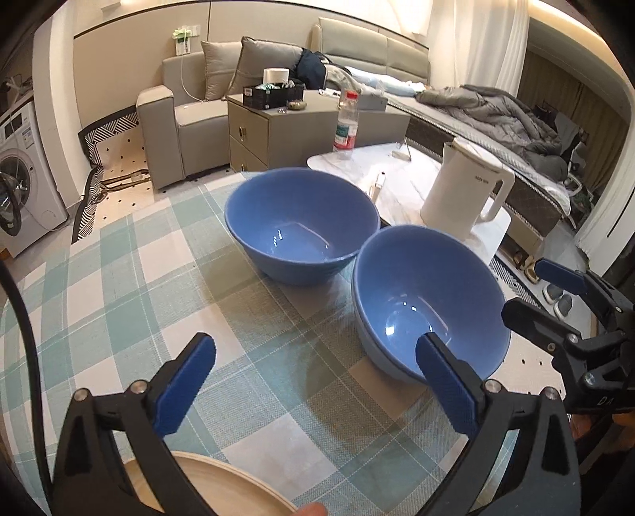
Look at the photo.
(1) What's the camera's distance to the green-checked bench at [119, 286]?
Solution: 0.247 m
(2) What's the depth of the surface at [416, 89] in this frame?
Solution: 1.864 m
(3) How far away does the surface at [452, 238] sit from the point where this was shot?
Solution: 0.237 m
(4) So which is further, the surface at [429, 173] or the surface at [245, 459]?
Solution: the surface at [429, 173]
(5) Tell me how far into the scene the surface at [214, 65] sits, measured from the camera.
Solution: 1.063 m
